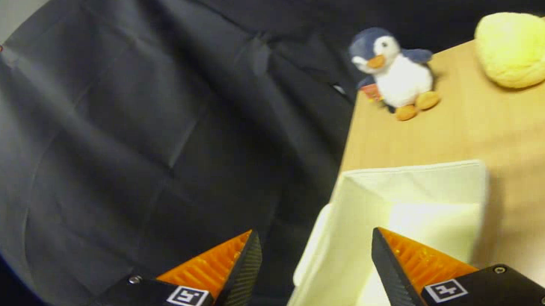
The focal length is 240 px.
The z-distance from the camera to the spot at 509,93 is 0.276 meters.
Between the spot at 428,189 and the spot at 185,148, the lens is nearest to the spot at 428,189.
The camera sees the spot at 190,239 at a depth of 0.694 meters.
Between the spot at 428,189 and the spot at 185,148, the distance is 0.679 meters.
Measured point to point, the spot at 284,32 and the spot at 190,239 are 0.866 meters apart.
The spot at 284,32 appears at a camera distance of 0.791 meters.
The spot at 213,41 lies at roughly 0.802 meters from the camera.
As far as I can tell, the spot at 258,225 is 0.818 meters from the camera.
